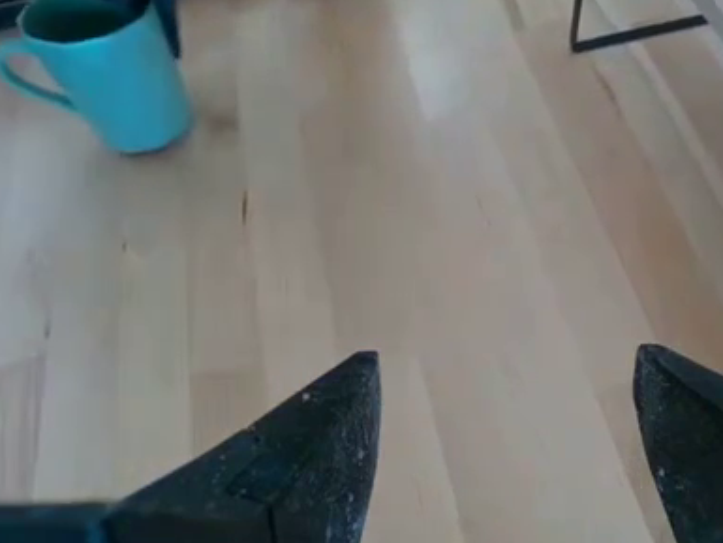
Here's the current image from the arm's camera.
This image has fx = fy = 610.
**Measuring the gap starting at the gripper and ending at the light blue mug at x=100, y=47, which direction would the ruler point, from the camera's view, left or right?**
Left

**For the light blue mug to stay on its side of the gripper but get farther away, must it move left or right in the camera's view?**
Left

